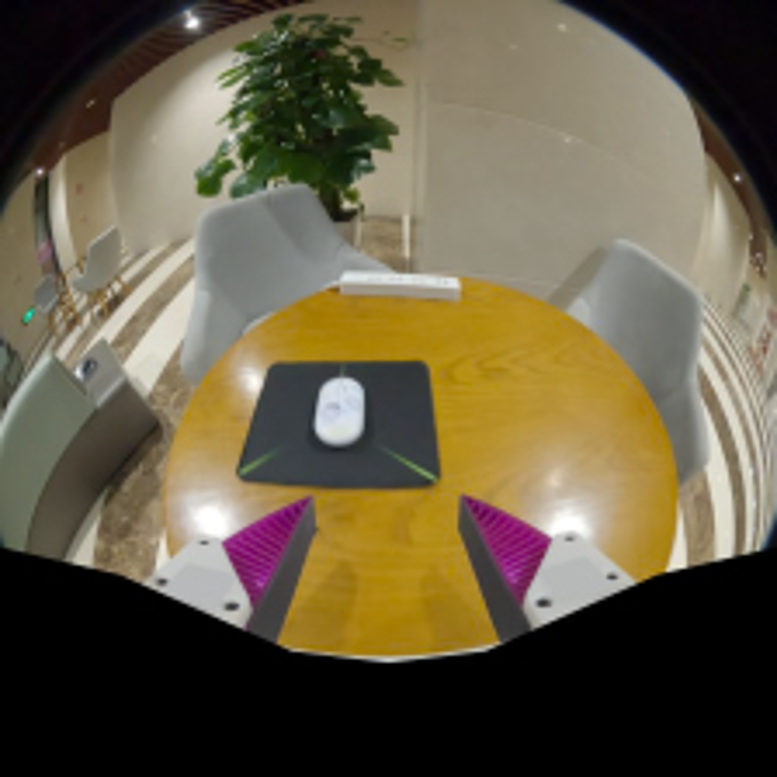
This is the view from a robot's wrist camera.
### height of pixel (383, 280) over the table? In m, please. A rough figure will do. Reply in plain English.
Pixel (383, 280) is 0.03 m above the table.

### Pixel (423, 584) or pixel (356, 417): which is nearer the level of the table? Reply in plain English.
The one that's lower is pixel (423, 584).

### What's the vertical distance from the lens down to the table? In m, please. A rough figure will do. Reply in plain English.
The lens's height over the table is 0.32 m.

